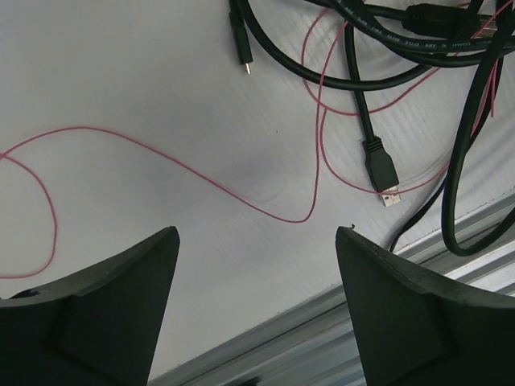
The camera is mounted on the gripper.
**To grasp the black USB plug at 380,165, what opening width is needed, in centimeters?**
1.7 centimeters

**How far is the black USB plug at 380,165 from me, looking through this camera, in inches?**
8.0 inches

